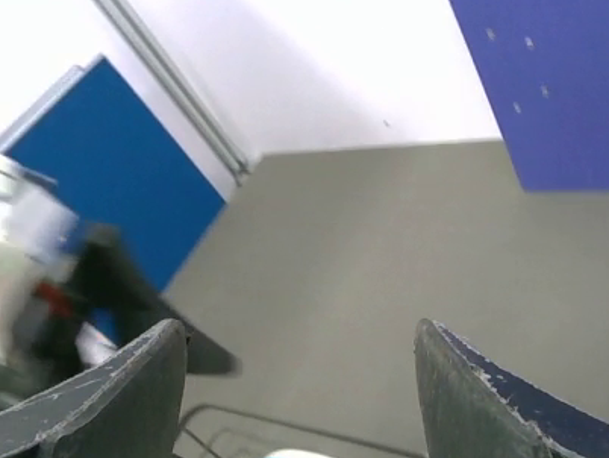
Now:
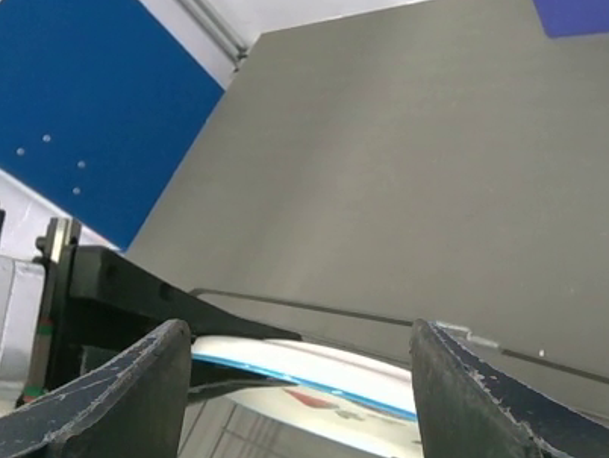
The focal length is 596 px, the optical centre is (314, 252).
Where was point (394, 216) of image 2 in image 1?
[384, 340]
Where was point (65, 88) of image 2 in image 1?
[82, 195]
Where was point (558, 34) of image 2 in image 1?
[532, 188]
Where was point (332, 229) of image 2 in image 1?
[325, 347]
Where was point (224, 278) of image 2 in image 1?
[219, 385]
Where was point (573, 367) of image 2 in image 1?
out of view
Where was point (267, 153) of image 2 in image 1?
[264, 268]
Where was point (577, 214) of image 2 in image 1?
[549, 353]
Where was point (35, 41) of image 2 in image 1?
[61, 152]
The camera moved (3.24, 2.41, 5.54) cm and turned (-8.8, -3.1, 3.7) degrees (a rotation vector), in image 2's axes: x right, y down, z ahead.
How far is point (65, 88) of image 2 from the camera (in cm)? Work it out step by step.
Same point in image 1: (82, 195)
Lens distortion: small
Corrected for the turn = (82, 195) rotated by (8.8, 3.1, -3.7) degrees = (107, 117)
Disparity in x = 107 - 65 = 42 px
Pixels from centre = 107 - 314 = -207 px
Depth = (focal length * move right - pixels from centre * move ahead) / disparity = (596 * 3.24 - (-207) * 5.54) / 42 = (1931.04 - (-1146.78)) / 42 = 3077.82 / 42 = 73.3 cm
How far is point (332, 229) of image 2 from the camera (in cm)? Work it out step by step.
Same point in image 1: (325, 347)
Lens distortion: small
Corrected for the turn = (325, 347) rotated by (8.8, 3.1, -3.7) degrees = (360, 253)
Disparity in x = 360 - 332 = 28 px
Pixels from centre = 360 - 314 = 46 px
Depth = (focal length * move right - pixels from centre * move ahead) / disparity = (596 * 3.24 - 46 * 5.54) / 28 = (1931.04 - 254.84) / 28 = 1676.2 / 28 = 59.9 cm
